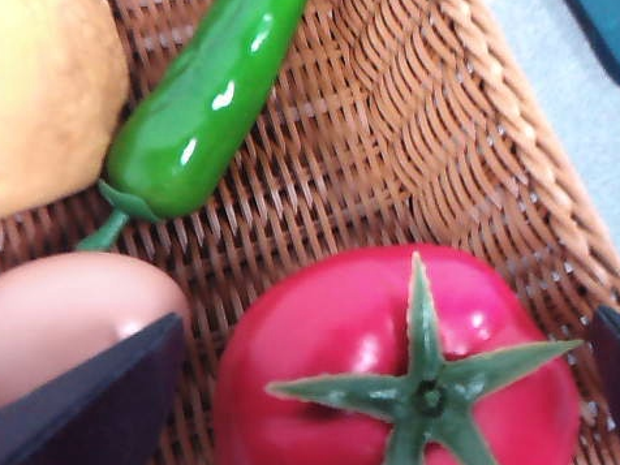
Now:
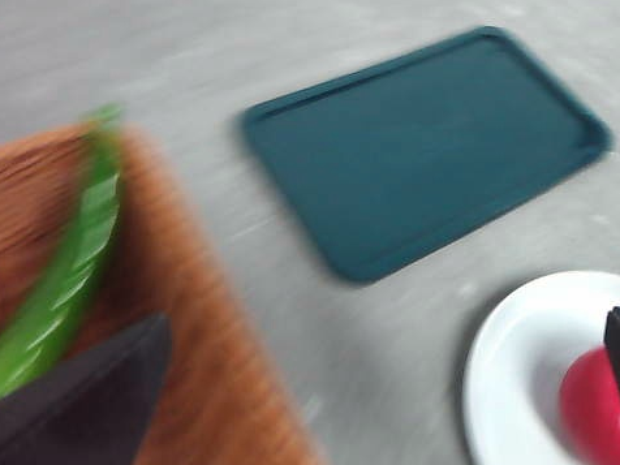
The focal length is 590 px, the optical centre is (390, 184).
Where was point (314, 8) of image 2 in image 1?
out of view
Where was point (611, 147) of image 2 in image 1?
out of view
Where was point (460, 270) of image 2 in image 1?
out of view
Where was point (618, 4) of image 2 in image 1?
out of view
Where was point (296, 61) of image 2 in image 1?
out of view
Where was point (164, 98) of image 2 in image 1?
out of view
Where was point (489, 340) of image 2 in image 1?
out of view
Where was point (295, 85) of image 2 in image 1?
out of view
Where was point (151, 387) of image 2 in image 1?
on the gripper
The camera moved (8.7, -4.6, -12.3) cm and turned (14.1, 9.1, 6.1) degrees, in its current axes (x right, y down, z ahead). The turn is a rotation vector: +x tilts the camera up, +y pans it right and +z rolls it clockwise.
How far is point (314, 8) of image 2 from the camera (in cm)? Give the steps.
Match in image 1: out of view, so can't triangulate
Depth by eye: about 52.8 cm
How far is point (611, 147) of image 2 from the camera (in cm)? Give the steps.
Match in image 1: out of view, so can't triangulate
Depth by eye: about 48.9 cm
